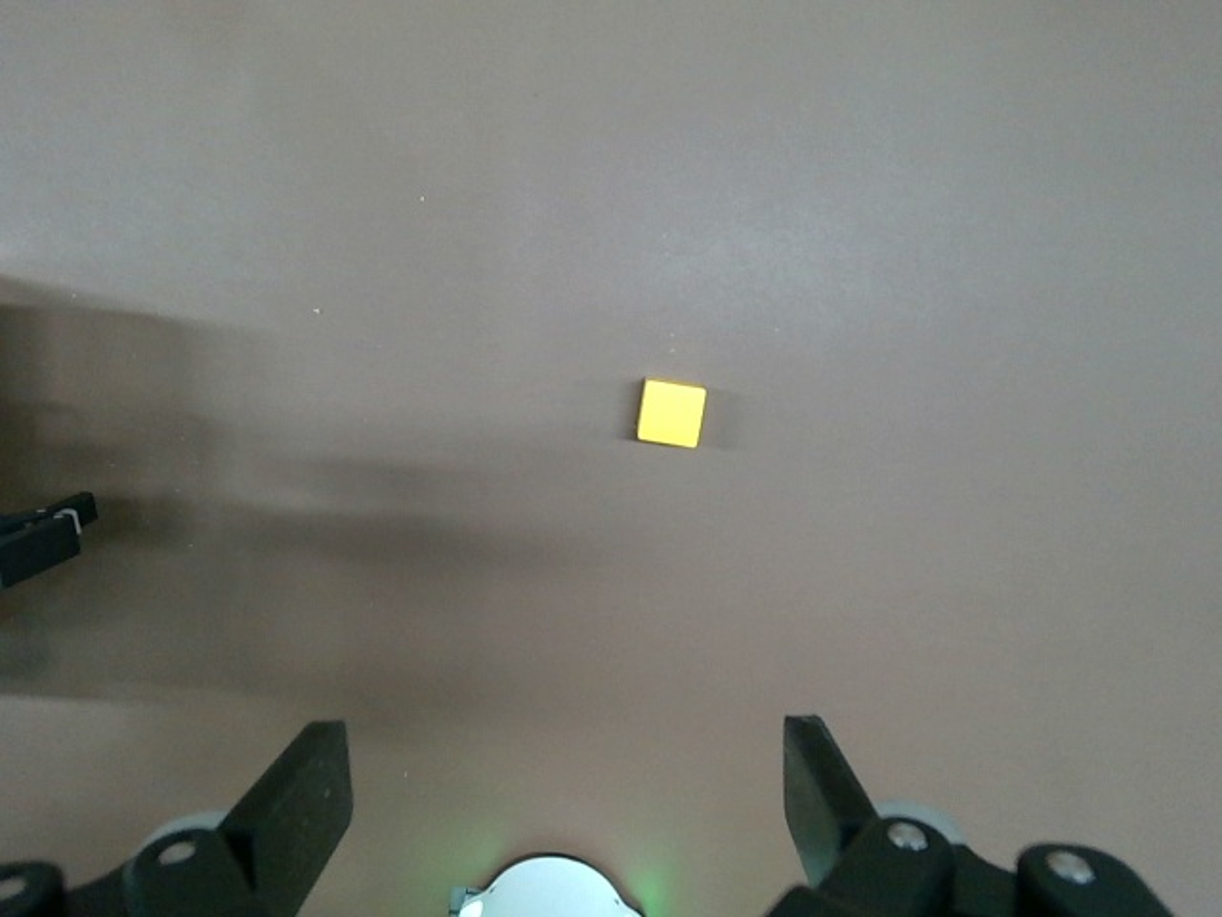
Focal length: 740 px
From this photo, how wide is the yellow block in inches?
=> 2.0 inches
What depth does the camera see the yellow block at in inches?
=> 24.2 inches
